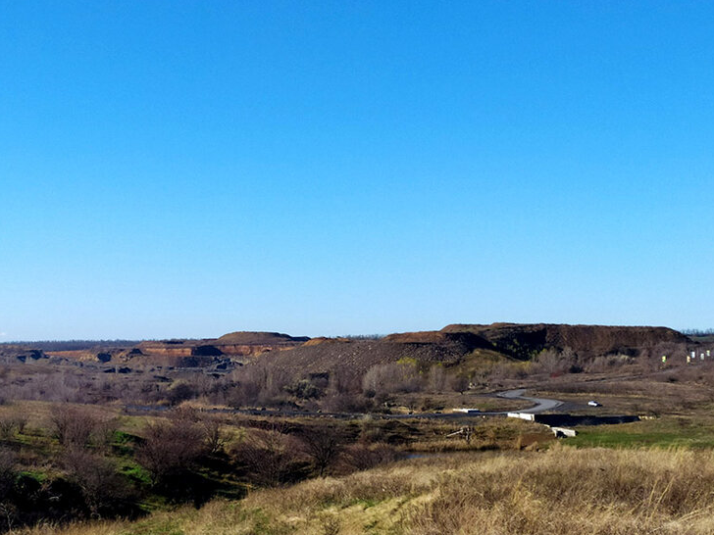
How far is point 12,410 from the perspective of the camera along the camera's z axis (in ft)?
163

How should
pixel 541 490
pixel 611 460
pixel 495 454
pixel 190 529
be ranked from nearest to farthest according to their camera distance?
pixel 541 490, pixel 190 529, pixel 611 460, pixel 495 454

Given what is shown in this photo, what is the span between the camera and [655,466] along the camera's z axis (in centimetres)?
1572

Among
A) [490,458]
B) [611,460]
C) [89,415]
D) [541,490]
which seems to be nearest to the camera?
[541,490]

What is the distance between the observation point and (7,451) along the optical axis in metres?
34.4

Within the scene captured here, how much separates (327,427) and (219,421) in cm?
891

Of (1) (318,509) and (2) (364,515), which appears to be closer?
(2) (364,515)

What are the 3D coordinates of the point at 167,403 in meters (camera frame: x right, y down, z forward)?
(-22.70, 16.40, 76.28)

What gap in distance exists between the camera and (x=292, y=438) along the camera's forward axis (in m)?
43.8

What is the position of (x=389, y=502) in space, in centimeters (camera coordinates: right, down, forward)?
(83, 608, 1658)

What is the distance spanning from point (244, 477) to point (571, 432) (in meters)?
25.3

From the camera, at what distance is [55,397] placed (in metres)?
71.6

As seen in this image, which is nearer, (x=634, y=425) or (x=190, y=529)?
(x=190, y=529)

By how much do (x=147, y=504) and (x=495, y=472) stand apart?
77.6ft

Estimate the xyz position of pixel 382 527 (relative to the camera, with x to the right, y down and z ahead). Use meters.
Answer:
(0.50, 5.30, 13.00)

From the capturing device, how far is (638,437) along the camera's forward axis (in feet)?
152

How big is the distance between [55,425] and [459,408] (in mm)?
40706

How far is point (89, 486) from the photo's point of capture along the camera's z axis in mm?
31909

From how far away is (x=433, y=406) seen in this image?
7185 centimetres

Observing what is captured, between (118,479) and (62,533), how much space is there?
1919 cm

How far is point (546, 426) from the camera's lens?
173 feet

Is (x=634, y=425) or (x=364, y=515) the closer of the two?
(x=364, y=515)

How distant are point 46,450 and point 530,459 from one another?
30125 millimetres
